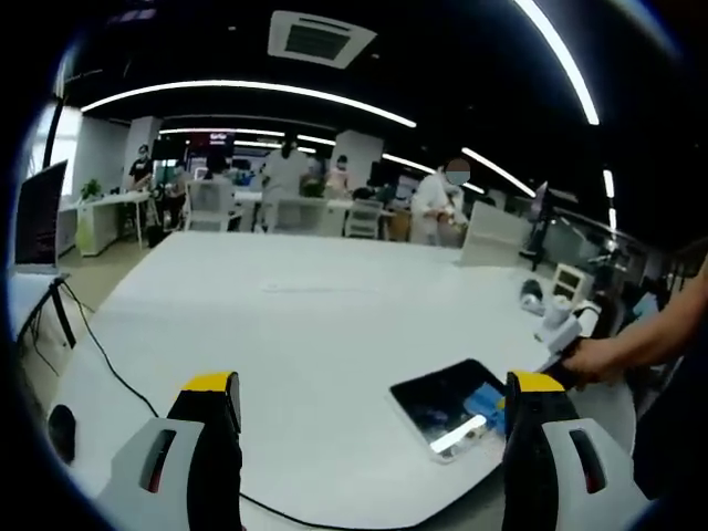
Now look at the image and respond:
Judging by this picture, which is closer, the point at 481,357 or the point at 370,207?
the point at 481,357

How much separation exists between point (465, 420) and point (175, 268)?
2.788ft

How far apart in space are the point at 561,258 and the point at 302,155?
21.294 feet

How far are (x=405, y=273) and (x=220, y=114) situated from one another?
5628 millimetres

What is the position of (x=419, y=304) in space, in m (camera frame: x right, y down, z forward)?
(0.159, 0.109, 0.691)

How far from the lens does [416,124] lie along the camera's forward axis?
4.279 m

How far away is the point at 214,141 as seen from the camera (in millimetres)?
2005

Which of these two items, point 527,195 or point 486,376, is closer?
point 486,376

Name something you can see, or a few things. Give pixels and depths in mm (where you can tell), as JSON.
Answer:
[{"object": "mirror", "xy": [443, 401]}, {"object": "black cable", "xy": [127, 385]}, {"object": "blue cloth", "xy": [485, 399], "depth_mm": 334}]

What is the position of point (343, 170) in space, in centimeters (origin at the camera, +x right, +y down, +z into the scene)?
(-45.6, -187.7, 420.3)

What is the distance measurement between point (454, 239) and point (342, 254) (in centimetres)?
114.9

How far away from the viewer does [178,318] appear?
0.372 meters

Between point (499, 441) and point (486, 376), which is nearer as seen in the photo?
point (499, 441)

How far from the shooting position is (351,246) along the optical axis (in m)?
1.197

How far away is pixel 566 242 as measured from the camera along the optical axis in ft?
14.999

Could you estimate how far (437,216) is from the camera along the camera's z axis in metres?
1.722

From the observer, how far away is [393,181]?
15.370 feet

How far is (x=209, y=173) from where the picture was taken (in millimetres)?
1676
